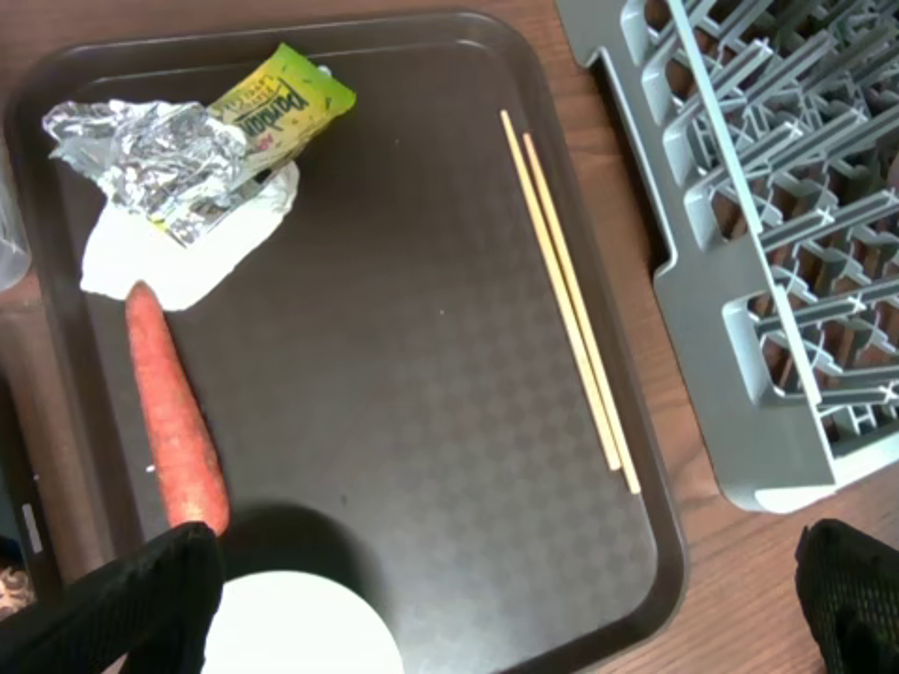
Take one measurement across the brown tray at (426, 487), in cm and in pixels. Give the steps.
Physical span: about 30.1 cm
Edges: (75, 417), (606, 292)
Apparent span = sqrt((606 - 75)^2 + (417 - 292)^2) = 546 px
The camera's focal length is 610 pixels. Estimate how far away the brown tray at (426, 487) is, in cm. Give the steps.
Distance = focal length * physical span / apparent span = 610 * 30.1 / 546 = 33.6 cm
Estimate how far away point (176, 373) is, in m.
0.31
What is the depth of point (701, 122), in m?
0.35
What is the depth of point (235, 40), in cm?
35.5
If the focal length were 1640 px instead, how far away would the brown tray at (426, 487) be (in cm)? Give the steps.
Distance = focal length * physical span / apparent span = 1640 * 30.1 / 546 = 90.4 cm
